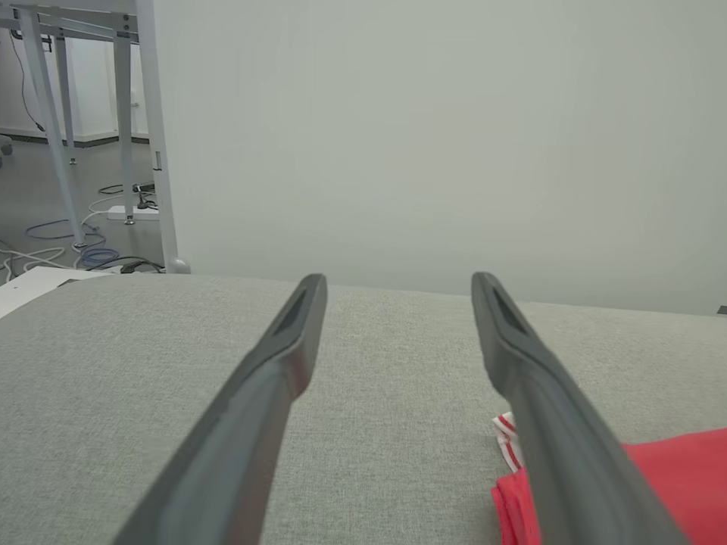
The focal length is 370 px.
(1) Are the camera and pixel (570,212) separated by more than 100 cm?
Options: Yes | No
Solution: No
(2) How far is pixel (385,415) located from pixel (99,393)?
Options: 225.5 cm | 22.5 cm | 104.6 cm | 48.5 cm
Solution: 22.5 cm
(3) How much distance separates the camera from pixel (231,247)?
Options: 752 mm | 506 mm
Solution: 752 mm
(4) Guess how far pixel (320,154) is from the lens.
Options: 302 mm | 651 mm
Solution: 651 mm
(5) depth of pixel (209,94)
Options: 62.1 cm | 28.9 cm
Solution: 62.1 cm
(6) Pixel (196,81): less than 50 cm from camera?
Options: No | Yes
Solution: No
